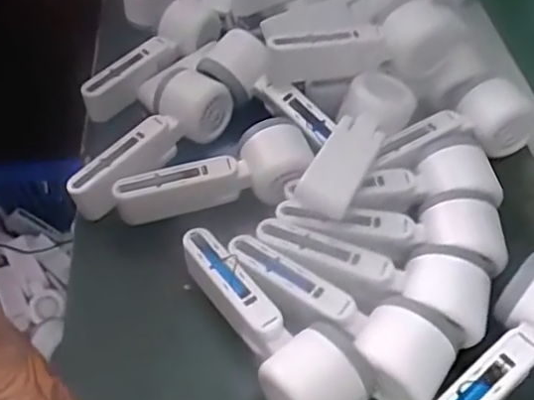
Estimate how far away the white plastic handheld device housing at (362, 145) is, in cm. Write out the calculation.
Edges: (393, 76), (319, 213)
Physical size: about 12.1 cm
Size in the image = sqrt((393 - 319)^2 + (213 - 76)^2) = 156 px
Focal length: about 590 px
Distance = focal length * physical size / size in the image = 590 * 12.1 / 156 = 45.8 cm
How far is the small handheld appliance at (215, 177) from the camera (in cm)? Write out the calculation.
Edges: (123, 220), (309, 143)
Physical size: about 16.3 cm
Size in the image = sqrt((309 - 123)^2 + (220 - 143)^2) = 201 px
Distance = focal length * physical size / size in the image = 590 * 16.3 / 201 = 47.8 cm
